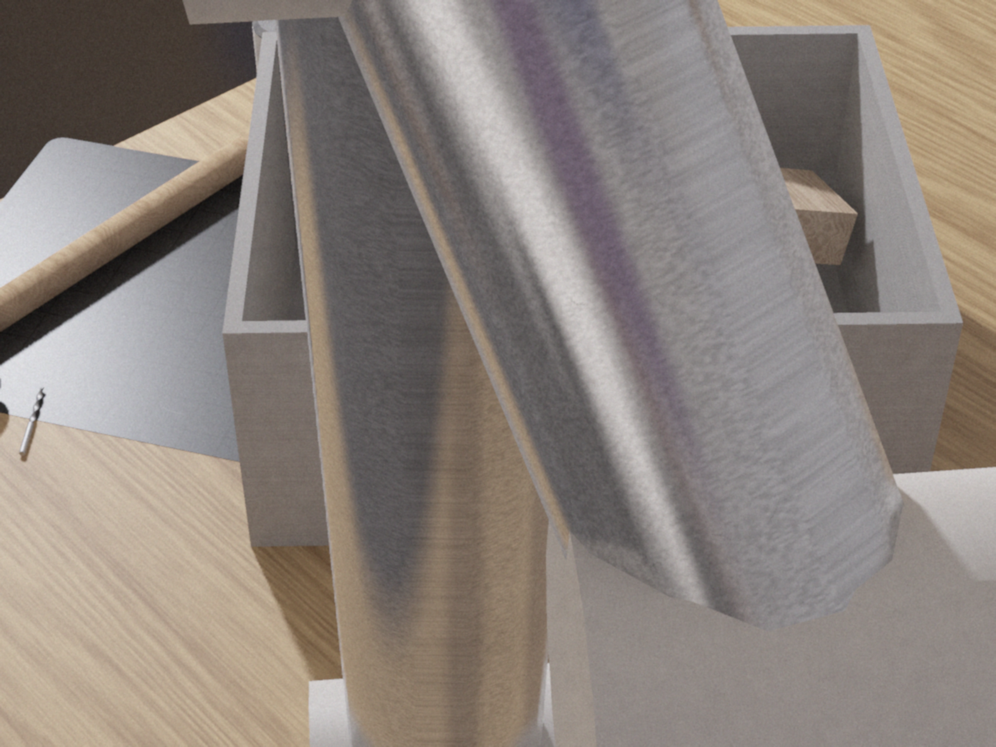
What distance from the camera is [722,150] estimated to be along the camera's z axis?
39.4 cm

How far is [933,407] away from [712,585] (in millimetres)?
676

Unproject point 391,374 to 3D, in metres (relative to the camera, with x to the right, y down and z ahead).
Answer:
(-0.029, 0.000, 0.514)

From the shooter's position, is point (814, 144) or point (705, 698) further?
point (814, 144)

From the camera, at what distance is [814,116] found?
126.8 cm

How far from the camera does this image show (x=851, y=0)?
1577mm

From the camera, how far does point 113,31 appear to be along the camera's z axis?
125.78 inches

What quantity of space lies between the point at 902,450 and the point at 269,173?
421 millimetres

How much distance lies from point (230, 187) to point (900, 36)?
569 mm

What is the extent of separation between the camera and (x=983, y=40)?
1.532m

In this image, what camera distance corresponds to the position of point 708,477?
39.9cm

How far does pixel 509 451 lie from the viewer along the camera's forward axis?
0.550 metres

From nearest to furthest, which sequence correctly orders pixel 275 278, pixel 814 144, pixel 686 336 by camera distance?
pixel 686 336 < pixel 275 278 < pixel 814 144

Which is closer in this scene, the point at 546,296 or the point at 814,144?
the point at 546,296

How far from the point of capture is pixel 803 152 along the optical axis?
4.226 ft

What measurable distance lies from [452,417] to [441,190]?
0.136 meters

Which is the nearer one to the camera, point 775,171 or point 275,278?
point 775,171

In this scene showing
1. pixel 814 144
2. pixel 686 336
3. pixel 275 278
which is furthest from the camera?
pixel 814 144

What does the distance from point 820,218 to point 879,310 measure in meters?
0.069

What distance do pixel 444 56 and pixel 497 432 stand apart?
0.579 ft

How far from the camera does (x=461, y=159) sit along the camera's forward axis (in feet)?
1.289

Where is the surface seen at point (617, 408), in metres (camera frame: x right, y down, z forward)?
(0.025, 0.008, 0.399)

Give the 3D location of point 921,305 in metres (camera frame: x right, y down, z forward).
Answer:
(0.241, -0.039, 1.062)
